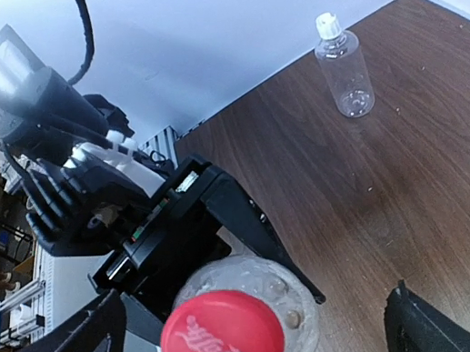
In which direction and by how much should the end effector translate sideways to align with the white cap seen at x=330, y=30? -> Right 4.2 in
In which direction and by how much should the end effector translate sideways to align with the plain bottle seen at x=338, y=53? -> Right 4.8 in
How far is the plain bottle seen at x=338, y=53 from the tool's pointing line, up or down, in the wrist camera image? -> Up 1.7 in
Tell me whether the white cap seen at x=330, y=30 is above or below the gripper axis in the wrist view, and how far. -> Up 3.0 in
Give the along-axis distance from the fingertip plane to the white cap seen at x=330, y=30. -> 14.3 in
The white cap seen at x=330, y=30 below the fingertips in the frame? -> No
